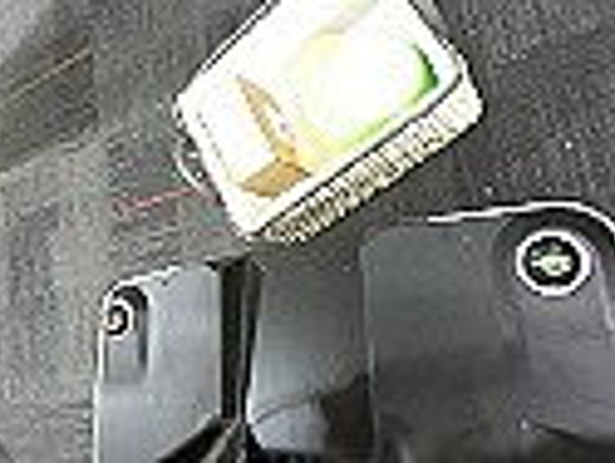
The range from the camera to the spot at pixel <164, 327> is 570 mm.
Subtracting the depth of the spot at pixel <587, 391> from that of the spot at pixel <86, 135> gives 774 mm.
The front-to-back separation from the spot at pixel <553, 376> back to the spot at pixel <36, 145> is 857 mm.
The vector from the spot at pixel <587, 391> to the spot at pixel <553, 376> has a length of 25 mm.
Measured from the camera, the spot at pixel <351, 268> is 502 mm away.
The segment joining the spot at pixel <36, 145> and the spot at pixel <164, 327> has a length of 929 mm.
The Euclidean distance from the spot at pixel <243, 145> to the spot at pixel <86, 135> measures 646 mm.
